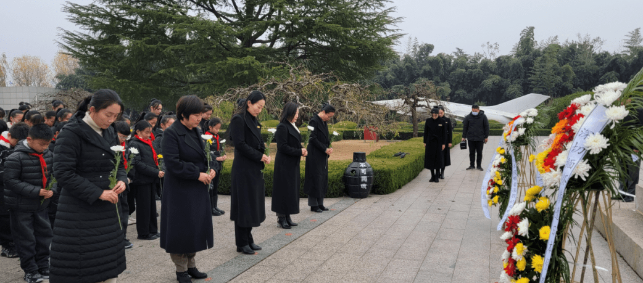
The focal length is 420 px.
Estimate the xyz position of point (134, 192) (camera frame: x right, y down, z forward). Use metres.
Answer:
(-2.55, 0.70, 5.80)

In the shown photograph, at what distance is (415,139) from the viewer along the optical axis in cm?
1777

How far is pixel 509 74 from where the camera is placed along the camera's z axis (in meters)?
59.2

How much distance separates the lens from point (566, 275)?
251 centimetres

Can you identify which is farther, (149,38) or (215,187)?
(149,38)

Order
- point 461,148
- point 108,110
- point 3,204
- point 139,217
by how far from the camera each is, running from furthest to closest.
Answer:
point 461,148, point 139,217, point 3,204, point 108,110

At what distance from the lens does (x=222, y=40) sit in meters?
21.4

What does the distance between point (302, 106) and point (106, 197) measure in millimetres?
10999

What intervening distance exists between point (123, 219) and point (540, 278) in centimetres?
366

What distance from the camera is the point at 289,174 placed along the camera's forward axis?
5.84 metres

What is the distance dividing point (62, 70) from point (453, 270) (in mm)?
71724

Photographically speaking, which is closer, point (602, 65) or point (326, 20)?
point (326, 20)

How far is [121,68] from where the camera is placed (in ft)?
75.3

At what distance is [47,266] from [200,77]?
23.4 meters

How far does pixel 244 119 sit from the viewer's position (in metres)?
4.74

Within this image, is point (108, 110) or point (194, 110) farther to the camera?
point (194, 110)

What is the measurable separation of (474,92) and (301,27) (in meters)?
44.5

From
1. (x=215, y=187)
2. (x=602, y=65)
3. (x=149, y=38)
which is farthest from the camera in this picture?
(x=602, y=65)

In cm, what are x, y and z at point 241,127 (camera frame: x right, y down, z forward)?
(-88, -15, 469)

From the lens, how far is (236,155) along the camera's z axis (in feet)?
15.8

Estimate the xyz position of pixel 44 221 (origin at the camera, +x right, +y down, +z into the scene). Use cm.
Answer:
(-278, 80, 427)

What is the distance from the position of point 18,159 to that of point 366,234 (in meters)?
3.96

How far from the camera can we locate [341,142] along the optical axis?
927 inches
